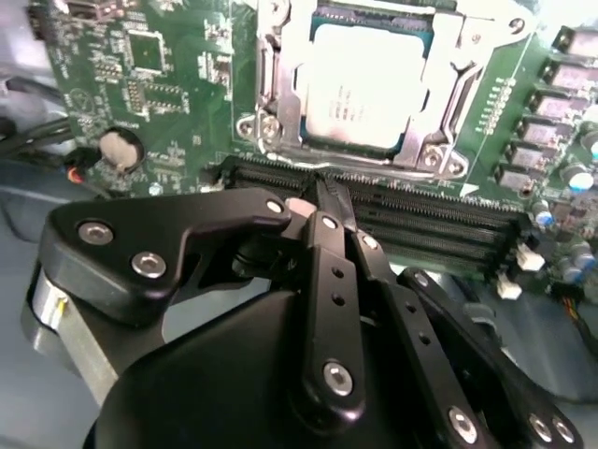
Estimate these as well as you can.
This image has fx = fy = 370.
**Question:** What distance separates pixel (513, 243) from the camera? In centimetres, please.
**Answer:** 16.4 cm

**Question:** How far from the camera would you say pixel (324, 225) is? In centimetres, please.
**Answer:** 11.6 cm

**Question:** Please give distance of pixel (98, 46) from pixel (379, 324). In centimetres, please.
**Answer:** 16.4 cm

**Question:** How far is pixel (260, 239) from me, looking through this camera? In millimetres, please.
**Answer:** 108 mm

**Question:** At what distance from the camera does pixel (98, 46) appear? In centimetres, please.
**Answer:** 16.1 cm

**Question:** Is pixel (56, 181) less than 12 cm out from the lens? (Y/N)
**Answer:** N

